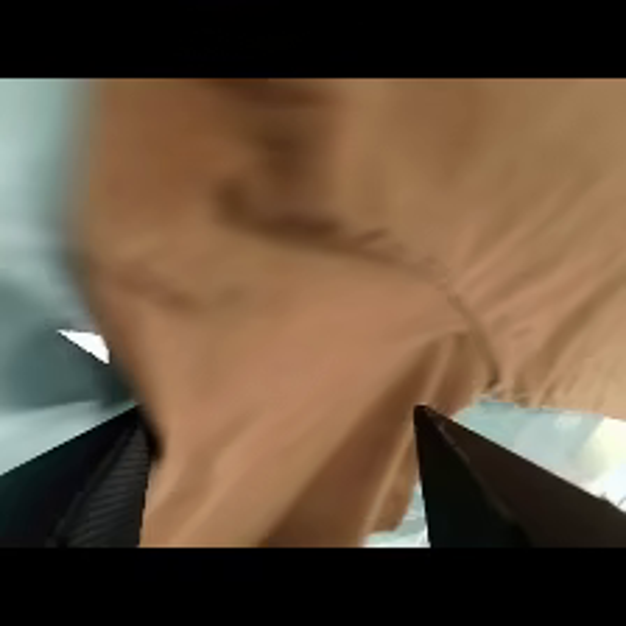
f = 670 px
Q: I want to know how far pixel (x=29, y=115) is from the camera.
A: Approximately 11.0 centimeters.
